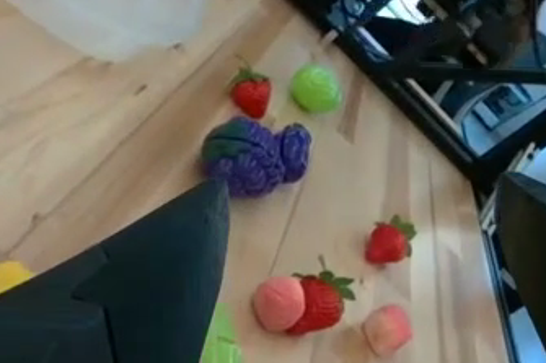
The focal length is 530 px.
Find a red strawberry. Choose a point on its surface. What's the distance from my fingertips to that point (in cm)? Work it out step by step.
Where the fingertips would meet: at (360, 198), depth ≈ 11.0 cm
Red strawberry: at (388, 248), depth ≈ 43.7 cm
Ahead = object depth - fingertip depth = 43.7 - 11.0 = 32.7 cm
Right of the fingertips ≈ 5.4 cm
Down from the fingertips ≈ 9.8 cm
Distance = √(ahead² + right² + down²) = √(32.7² + 5.4² + 9.8²) = 34.6 cm
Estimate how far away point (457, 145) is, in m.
0.838
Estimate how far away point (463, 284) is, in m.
0.546
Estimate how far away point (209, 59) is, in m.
0.446
